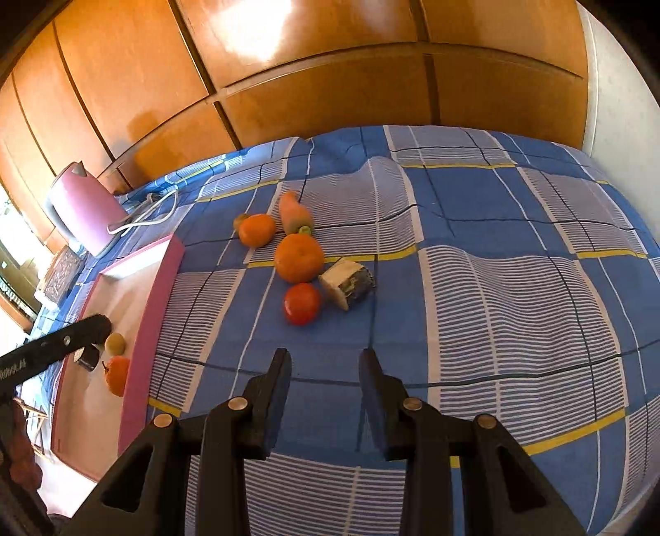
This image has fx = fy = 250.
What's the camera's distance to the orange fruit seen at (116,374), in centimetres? 15.7 cm
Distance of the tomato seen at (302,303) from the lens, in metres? 0.172 m
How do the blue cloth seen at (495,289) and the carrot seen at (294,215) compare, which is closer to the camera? the blue cloth
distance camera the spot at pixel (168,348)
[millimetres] 203 mm
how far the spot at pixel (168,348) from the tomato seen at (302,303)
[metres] 0.144 m
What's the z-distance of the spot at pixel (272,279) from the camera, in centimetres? 22.5 cm
